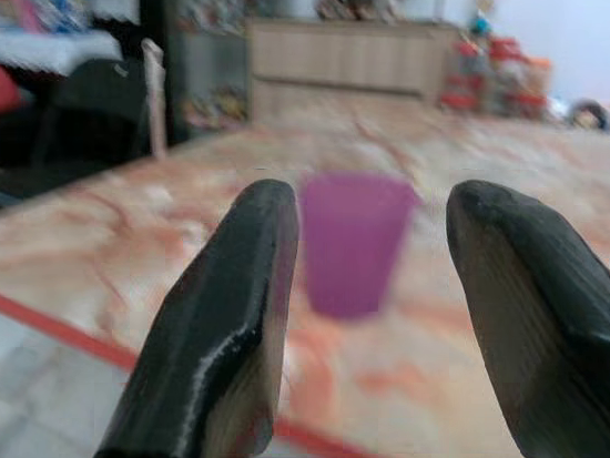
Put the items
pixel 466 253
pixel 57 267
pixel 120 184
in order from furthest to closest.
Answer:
pixel 120 184
pixel 57 267
pixel 466 253

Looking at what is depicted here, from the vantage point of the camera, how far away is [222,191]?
0.468 meters

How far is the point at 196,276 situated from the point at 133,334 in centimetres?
21.8

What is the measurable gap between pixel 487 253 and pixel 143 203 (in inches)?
15.56

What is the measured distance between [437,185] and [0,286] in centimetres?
42.9

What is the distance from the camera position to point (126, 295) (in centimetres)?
29.0

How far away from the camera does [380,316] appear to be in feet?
0.933

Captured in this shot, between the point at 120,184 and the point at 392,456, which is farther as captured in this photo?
the point at 120,184

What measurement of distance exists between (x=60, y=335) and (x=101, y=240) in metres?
0.115

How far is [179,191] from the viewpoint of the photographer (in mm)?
460

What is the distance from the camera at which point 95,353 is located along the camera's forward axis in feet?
0.799

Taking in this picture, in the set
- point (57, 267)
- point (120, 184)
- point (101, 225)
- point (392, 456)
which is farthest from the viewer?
point (120, 184)

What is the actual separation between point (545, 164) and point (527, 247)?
645 mm

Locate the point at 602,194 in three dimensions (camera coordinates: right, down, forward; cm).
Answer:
(34.8, -4.0, 52.3)

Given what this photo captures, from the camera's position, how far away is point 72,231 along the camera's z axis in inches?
14.47

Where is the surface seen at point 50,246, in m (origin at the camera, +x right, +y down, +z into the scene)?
(-0.193, 0.014, 0.343)

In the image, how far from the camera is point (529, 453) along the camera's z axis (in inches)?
2.77

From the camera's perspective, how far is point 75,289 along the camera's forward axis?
11.57 inches

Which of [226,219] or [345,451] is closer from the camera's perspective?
[226,219]

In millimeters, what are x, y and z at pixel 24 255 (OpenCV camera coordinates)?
(-204, 19, 329)

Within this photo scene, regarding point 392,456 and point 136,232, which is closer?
point 392,456

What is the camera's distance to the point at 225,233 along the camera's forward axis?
72mm

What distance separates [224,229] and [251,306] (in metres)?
0.019
